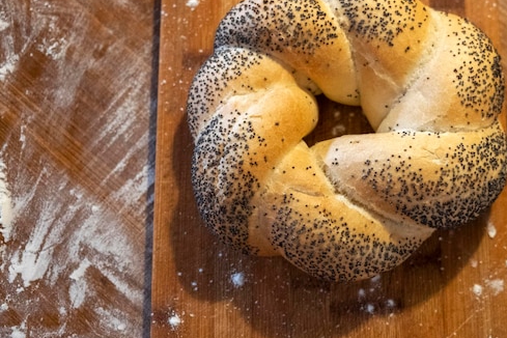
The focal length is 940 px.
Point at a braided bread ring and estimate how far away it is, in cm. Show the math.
Pixel: (346, 172)
Endpoints: (194, 153), (502, 91)
Span in pixels = √((502 - 194)² + (153 - 91)²) = 314 px
Physical span ≈ 18.0 cm
Depth = focal length · physical span / span in pixels = 940 · 18.0 / 314 = 53.9 cm
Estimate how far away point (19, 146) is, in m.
0.620
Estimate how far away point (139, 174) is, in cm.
61.3
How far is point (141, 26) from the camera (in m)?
0.630
